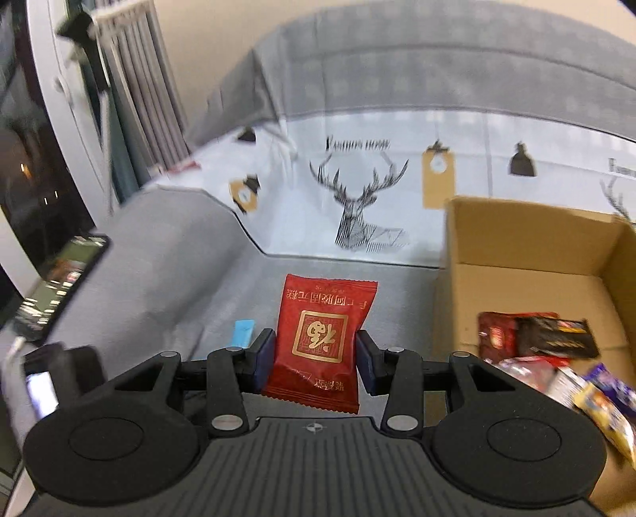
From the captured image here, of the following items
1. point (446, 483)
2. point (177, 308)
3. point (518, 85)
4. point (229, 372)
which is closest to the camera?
point (446, 483)

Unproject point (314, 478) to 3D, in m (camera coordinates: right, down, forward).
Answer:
(0.000, 0.036, 0.042)

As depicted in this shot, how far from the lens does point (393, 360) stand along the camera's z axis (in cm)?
9.5

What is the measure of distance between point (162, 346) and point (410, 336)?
302 mm

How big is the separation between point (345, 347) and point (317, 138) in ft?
1.698

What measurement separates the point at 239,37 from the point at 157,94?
1.036ft

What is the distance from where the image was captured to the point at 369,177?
0.525 m

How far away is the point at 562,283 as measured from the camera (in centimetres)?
30.6

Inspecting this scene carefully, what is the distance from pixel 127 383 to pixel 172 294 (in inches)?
11.49

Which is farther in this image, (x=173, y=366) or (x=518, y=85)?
(x=518, y=85)

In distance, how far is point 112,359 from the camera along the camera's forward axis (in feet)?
0.821

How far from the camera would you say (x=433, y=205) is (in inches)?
19.11

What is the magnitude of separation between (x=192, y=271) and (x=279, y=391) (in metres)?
0.285

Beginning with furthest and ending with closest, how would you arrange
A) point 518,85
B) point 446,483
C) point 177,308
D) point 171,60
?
point 171,60
point 518,85
point 177,308
point 446,483

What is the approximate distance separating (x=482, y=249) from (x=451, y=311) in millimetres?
175

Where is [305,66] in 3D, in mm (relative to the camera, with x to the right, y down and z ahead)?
(-20, -412, 516)

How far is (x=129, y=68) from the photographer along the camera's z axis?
605 millimetres

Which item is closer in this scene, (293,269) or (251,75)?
(293,269)

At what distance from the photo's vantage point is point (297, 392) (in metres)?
0.123

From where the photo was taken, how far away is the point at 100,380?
11.4cm

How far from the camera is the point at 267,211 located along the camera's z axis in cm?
51.5

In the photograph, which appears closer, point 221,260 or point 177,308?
point 177,308

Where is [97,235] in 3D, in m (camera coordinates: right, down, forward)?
(-0.281, -0.039, 0.307)
